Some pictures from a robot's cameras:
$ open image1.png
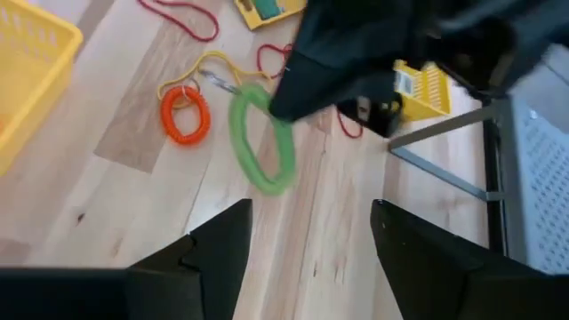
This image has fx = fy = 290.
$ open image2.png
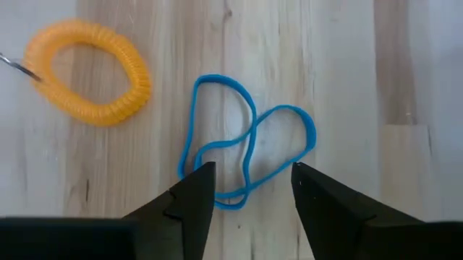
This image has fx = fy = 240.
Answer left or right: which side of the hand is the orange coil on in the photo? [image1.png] left
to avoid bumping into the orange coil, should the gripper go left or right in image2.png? right
